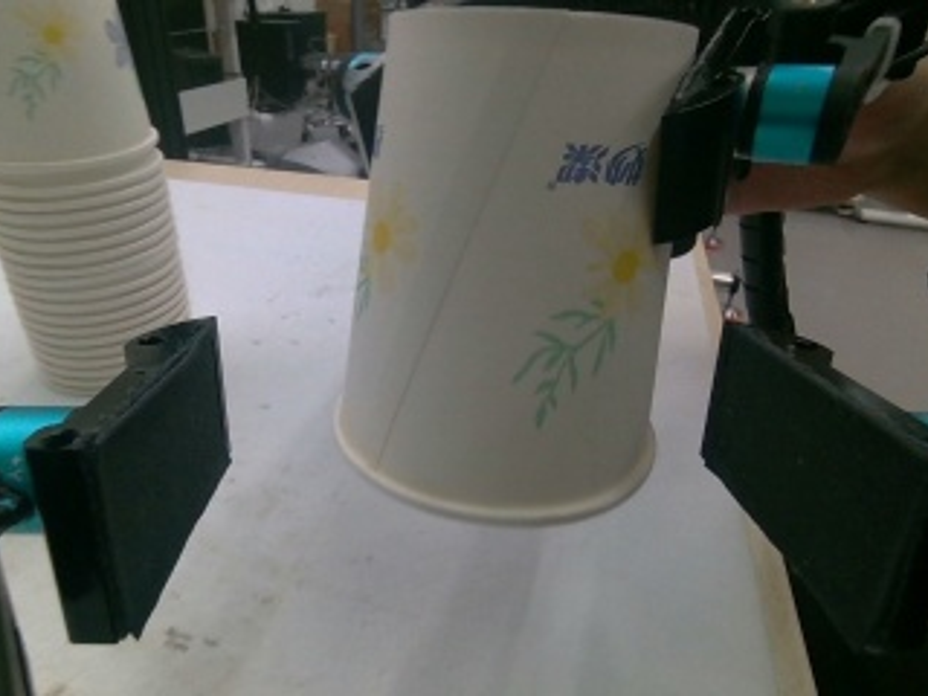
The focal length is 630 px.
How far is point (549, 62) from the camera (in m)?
0.090
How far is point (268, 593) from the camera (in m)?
0.194
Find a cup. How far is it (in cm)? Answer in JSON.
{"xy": [497, 404], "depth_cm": 10.7}
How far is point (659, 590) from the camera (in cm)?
19.7
